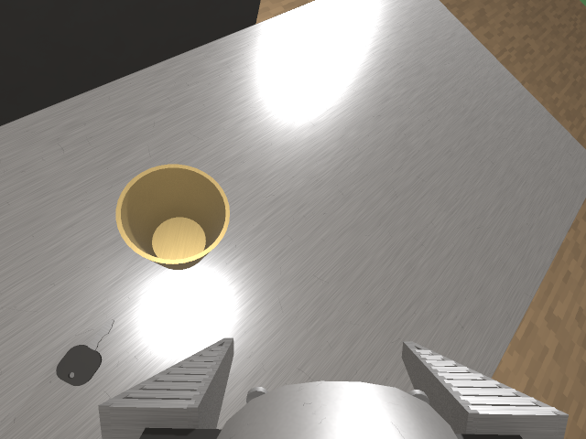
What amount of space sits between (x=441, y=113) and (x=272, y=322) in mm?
392

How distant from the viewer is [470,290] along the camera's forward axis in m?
0.37

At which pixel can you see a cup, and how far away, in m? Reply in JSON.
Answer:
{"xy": [172, 215], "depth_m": 0.291}

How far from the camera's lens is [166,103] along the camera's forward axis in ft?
1.11

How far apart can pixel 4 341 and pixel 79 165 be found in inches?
6.07

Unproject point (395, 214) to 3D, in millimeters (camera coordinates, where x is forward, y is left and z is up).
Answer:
(379, -124, 6)

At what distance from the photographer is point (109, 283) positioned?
0.27 meters

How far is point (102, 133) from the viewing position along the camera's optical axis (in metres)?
0.31

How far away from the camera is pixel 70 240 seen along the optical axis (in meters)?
0.27

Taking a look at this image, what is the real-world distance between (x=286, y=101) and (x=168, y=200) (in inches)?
7.97

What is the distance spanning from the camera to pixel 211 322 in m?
0.28

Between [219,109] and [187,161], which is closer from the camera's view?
[187,161]

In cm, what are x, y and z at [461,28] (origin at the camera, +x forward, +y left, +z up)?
(56.4, -30.5, 34.5)

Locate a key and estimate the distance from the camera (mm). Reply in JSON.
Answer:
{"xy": [82, 359], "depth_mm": 240}

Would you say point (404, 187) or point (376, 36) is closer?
point (404, 187)

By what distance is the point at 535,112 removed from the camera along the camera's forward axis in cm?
54.3

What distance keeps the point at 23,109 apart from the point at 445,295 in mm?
852

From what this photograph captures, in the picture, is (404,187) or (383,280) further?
(404,187)

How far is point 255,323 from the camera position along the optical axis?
289mm
